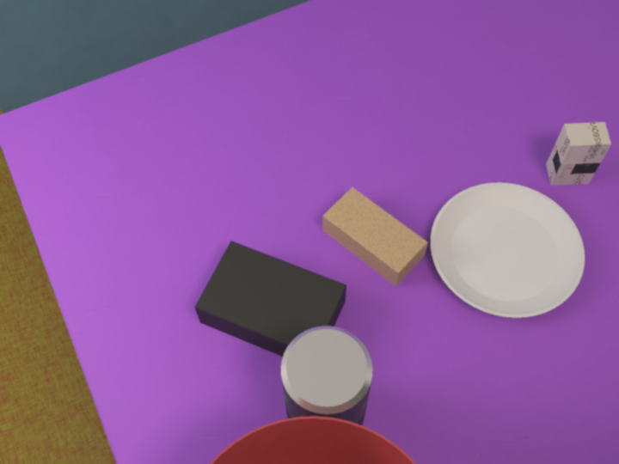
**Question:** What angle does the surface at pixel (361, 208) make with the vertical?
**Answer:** 90°

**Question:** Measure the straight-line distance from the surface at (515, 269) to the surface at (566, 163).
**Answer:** 0.114 m

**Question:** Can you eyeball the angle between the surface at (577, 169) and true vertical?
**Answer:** 0°

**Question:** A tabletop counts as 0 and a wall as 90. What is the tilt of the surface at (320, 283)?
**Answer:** 0°

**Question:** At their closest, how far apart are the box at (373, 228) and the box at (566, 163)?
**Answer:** 0.154 m

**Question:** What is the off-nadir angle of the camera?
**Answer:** 29°

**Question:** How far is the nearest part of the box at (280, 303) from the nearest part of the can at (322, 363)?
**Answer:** 0.007 m

